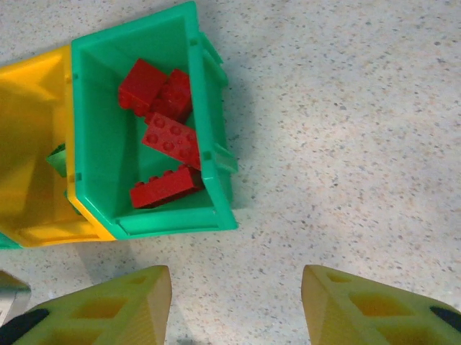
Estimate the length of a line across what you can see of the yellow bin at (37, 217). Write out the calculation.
Actual size: about 18.1 cm
Opposite edges: (17, 62), (58, 243)
Apparent size = sqrt((58 - 17)^2 + (243 - 62)^2) = 186 px
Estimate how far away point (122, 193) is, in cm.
26.9
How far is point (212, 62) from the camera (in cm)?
23.4
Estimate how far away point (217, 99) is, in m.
0.27
